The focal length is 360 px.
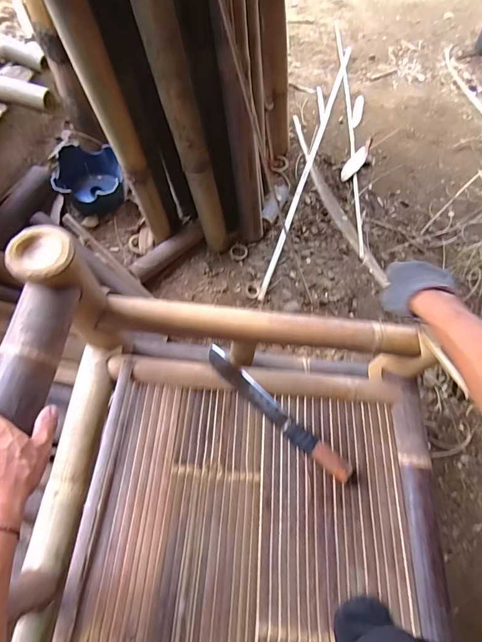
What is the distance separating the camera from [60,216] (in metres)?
1.181

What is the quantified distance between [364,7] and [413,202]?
1383 millimetres

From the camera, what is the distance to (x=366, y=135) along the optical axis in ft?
5.001

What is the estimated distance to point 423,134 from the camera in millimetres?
1536

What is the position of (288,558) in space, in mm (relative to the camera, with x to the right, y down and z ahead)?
(79, 391, 605)

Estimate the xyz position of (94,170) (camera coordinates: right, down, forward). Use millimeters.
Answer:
(-498, -515, 1218)

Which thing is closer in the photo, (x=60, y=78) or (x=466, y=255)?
(x=60, y=78)

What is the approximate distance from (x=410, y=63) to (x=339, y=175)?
0.909 meters

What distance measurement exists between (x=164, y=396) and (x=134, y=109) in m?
0.683

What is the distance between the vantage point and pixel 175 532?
2.006 ft

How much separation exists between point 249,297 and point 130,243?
0.432 meters

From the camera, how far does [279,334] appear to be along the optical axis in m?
0.633

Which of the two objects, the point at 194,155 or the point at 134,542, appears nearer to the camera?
the point at 134,542

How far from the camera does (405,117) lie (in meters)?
1.560

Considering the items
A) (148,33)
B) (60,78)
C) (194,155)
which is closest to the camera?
(148,33)

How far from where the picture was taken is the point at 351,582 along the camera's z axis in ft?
1.965

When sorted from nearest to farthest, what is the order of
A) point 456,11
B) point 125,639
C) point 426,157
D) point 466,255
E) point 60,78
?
1. point 125,639
2. point 60,78
3. point 466,255
4. point 426,157
5. point 456,11

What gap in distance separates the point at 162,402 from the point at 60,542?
0.869 feet

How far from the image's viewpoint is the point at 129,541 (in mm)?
602

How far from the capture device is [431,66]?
5.708 feet

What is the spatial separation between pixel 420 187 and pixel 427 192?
0.034m

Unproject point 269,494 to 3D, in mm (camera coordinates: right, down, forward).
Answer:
(51, 307, 647)
